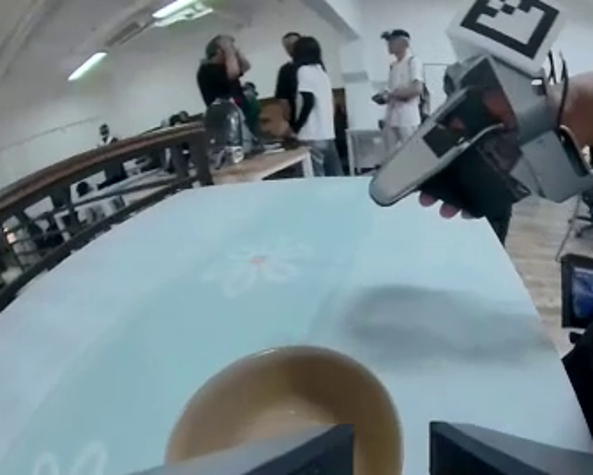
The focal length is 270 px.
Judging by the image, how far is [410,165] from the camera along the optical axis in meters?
0.18

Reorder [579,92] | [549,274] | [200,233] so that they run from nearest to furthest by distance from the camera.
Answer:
[579,92], [200,233], [549,274]

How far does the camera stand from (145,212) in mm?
841

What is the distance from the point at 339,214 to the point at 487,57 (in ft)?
1.28

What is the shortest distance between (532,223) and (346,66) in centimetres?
355.3

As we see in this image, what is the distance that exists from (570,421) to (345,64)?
4.83 meters

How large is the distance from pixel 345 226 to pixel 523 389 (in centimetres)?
36.2

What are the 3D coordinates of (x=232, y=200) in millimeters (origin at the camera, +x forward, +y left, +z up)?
(747, 170, 98)

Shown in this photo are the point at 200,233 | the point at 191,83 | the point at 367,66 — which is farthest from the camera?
the point at 191,83

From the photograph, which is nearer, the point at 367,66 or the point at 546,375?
the point at 546,375

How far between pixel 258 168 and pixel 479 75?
139.1 cm

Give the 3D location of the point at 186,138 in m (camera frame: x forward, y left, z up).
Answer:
(1.238, 0.501, 0.442)

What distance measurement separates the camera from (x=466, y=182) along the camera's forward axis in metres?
0.19

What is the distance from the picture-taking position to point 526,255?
1.49 m

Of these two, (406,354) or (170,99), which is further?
(170,99)

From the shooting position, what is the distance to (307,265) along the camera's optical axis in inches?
13.68

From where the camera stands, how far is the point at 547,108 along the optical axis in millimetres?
115

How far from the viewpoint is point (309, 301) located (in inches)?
10.92

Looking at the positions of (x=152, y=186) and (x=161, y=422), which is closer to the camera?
(x=161, y=422)

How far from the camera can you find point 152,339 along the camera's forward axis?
0.886 ft

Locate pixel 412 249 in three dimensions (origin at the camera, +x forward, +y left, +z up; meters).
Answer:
(0.341, -0.155, -0.013)

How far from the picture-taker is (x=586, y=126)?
12.7 cm

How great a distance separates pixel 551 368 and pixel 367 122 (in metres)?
4.58
